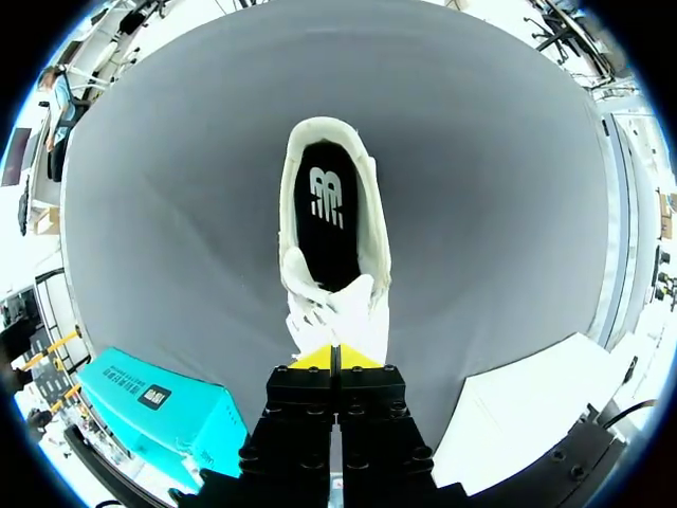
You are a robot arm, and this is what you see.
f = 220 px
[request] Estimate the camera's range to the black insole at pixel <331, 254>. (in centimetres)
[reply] The black insole at pixel <331, 254> sits about 20.9 centimetres away.
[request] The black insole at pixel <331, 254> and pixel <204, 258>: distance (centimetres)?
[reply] Roughly 17.6 centimetres in a straight line.
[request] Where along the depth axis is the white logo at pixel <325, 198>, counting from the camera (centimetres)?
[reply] Close to 20.0 centimetres.
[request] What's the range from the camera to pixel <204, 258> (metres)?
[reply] Around 0.257 metres.
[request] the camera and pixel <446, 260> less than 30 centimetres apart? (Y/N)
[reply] Y
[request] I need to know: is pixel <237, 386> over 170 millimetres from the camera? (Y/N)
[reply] Y
